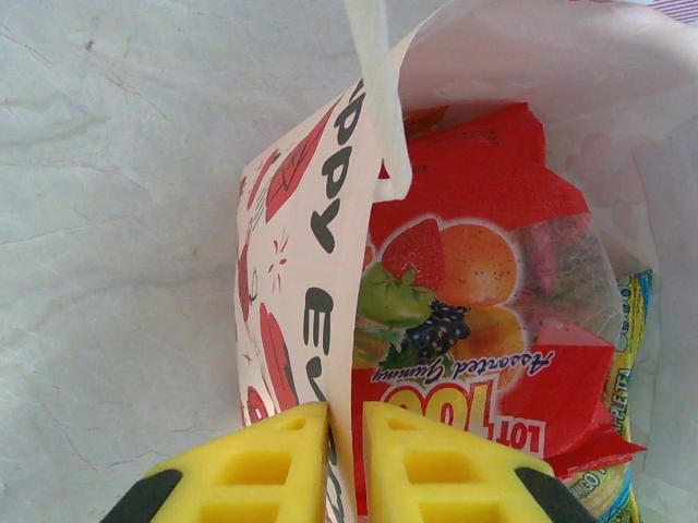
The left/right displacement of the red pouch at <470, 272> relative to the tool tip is 49 millimetres right.
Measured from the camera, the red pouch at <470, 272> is 165 millimetres away.
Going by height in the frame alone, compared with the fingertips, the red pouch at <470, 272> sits higher.
